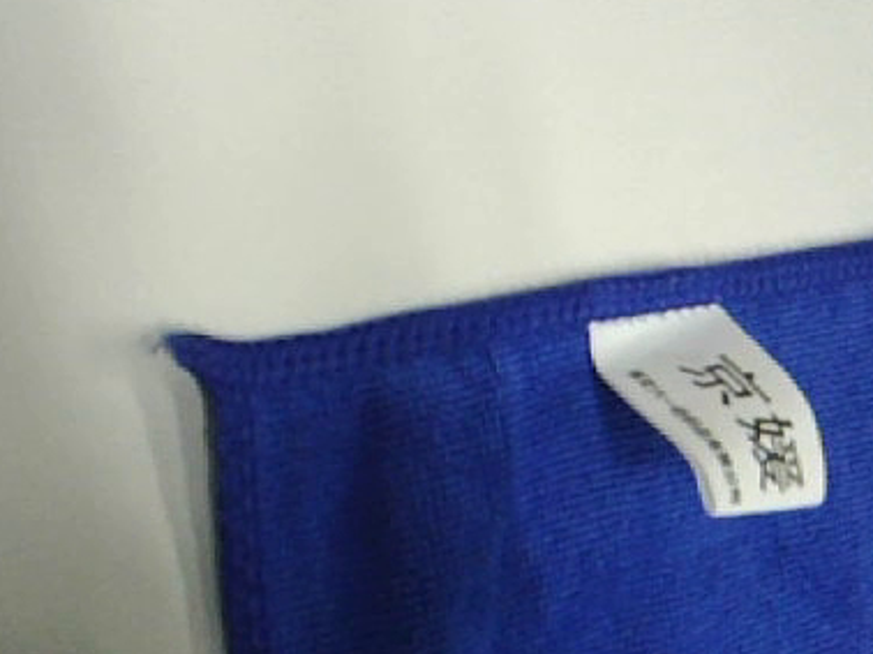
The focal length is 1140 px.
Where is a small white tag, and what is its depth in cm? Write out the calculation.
Location: (712, 410)
Edge pixels: (645, 315), (800, 507)
Size in pixels = √((800 - 645)² + (507 - 315)²) = 247 px
Physical size ≈ 3.3 cm
Distance = focal length × physical size / size in pixels = 1140 × 3.3 / 247 = 15.2 cm
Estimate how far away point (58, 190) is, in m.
0.123
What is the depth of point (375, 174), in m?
0.140
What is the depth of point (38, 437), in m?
0.122
